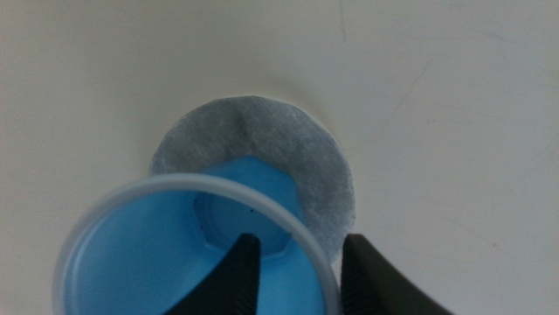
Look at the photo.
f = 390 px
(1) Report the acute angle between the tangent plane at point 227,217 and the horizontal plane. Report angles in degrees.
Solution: 5 degrees
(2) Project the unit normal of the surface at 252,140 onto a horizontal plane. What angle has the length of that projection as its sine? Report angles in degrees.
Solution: 2 degrees
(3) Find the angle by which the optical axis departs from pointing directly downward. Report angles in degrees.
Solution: 13 degrees
